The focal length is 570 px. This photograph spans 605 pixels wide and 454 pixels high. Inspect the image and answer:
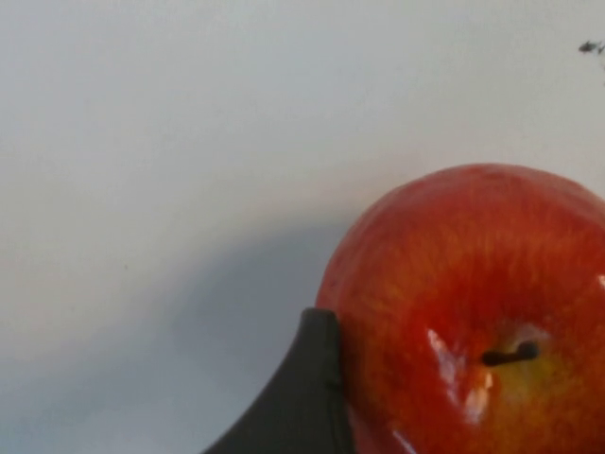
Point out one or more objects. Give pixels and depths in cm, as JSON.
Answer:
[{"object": "white table", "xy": [190, 142], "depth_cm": 18.4}, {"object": "shiny red apple", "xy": [473, 313], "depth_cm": 9.5}]

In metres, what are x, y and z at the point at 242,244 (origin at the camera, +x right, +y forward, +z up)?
(-0.018, 0.183, -0.003)

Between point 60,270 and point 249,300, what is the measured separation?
6.4 cm

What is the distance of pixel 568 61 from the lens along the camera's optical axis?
6.64 inches

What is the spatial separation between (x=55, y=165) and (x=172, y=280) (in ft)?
0.177

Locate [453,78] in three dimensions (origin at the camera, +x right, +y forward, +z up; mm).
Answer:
(46, 173, 47)

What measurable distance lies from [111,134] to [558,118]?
138 mm

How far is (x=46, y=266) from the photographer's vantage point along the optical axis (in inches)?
7.52

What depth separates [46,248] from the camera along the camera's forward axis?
0.626 ft

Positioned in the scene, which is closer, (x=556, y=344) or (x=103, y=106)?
(x=556, y=344)

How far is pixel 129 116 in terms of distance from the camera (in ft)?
0.608

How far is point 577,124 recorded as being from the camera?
0.169 metres

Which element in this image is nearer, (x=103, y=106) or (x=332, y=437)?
(x=332, y=437)

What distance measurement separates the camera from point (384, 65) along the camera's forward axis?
17.5 centimetres

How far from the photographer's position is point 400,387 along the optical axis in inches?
3.68

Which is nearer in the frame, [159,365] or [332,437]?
[332,437]

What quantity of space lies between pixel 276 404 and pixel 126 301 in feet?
0.409

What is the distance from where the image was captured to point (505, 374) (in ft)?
0.306
